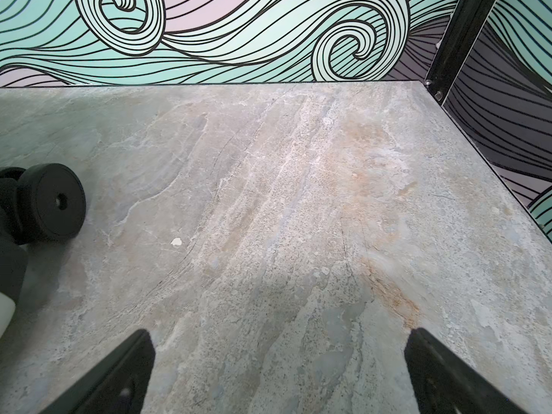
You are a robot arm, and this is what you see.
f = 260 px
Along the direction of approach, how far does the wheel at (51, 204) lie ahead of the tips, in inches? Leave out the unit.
4.1

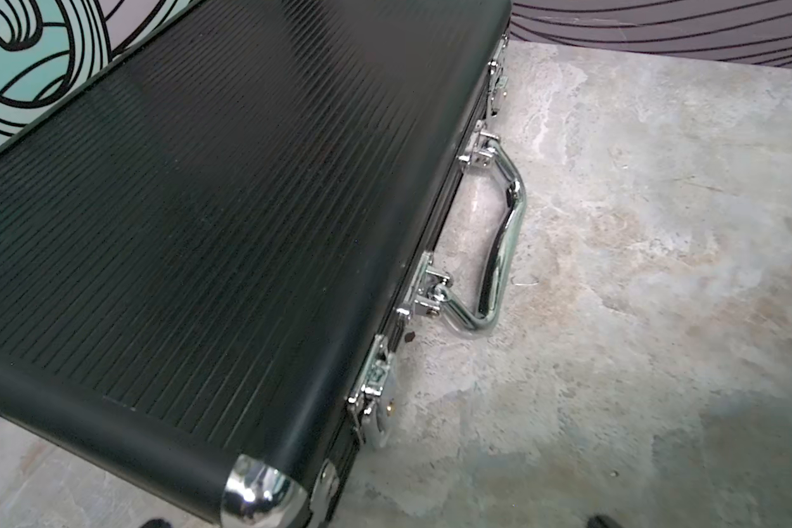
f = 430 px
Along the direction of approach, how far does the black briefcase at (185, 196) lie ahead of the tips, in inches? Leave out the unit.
4.0

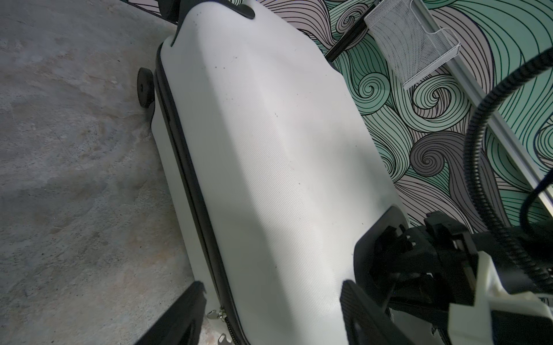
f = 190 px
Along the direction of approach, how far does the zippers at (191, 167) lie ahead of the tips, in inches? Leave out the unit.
3.8

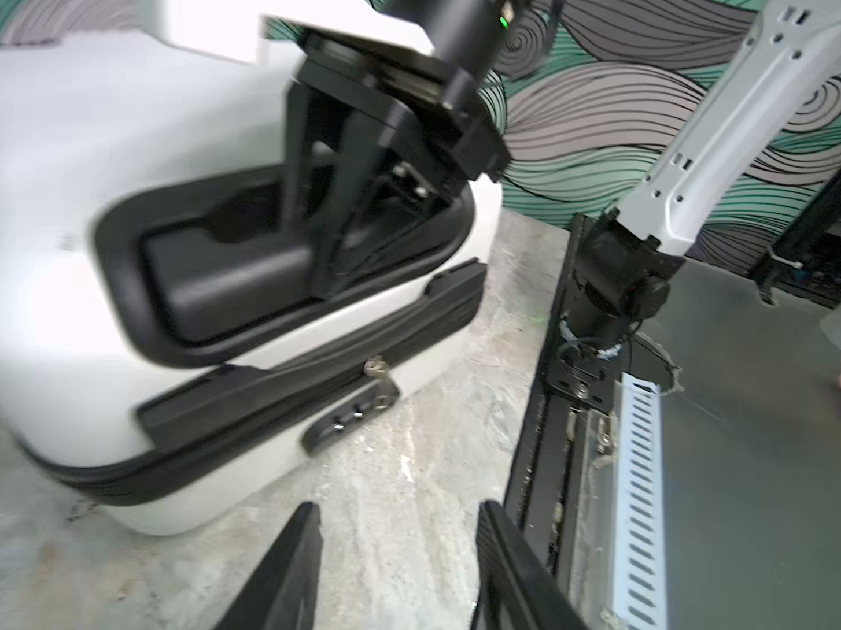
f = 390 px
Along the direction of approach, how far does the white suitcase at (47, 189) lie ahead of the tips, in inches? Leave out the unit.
4.5

